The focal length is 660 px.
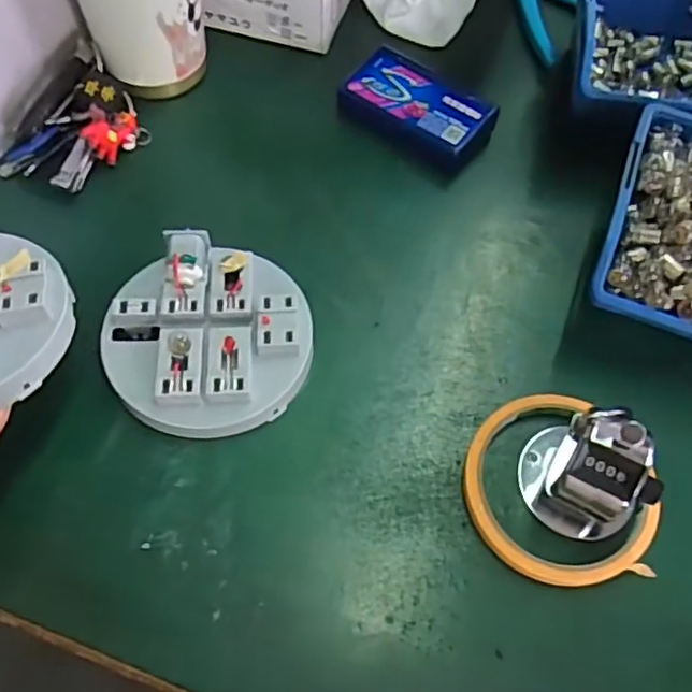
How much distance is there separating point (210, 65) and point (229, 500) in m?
0.304

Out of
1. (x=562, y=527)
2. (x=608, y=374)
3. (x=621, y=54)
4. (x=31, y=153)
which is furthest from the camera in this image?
(x=621, y=54)

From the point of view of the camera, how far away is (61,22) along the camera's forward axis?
1.362ft

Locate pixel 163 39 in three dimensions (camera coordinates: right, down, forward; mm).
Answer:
(-109, -183, 395)

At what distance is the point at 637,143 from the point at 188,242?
0.240 metres

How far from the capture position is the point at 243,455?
1.052 feet

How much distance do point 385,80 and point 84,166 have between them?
192mm

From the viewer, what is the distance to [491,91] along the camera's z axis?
461mm

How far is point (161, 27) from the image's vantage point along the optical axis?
388 millimetres

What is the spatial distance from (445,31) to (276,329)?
0.880 feet

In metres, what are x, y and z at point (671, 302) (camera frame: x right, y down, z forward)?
(0.156, -0.021, 0.318)

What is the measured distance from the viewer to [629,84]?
1.400ft

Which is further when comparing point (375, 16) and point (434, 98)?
point (375, 16)

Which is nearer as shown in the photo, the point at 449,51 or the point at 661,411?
the point at 661,411

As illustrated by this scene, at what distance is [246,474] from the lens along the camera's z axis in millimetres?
316

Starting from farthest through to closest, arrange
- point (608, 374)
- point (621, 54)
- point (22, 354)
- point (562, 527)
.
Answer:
point (621, 54) → point (608, 374) → point (562, 527) → point (22, 354)

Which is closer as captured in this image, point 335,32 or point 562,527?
point 562,527

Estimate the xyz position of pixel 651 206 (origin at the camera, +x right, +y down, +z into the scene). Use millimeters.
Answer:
(156, -71, 338)

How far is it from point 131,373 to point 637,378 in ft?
0.860

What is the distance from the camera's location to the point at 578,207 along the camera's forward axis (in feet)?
1.340

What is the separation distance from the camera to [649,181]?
0.340 m

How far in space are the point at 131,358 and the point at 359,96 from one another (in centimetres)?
21.8

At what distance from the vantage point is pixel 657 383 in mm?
352
